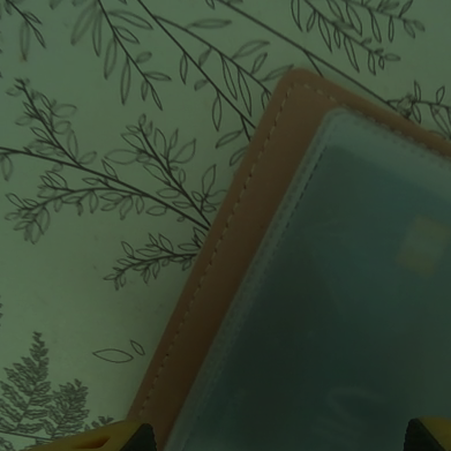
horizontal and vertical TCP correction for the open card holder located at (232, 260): Left: 1.1 centimetres / up: 3.0 centimetres
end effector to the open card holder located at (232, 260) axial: 2.5 centimetres
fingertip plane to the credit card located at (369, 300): 1.6 centimetres
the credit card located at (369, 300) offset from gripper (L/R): Right: 1.9 centimetres
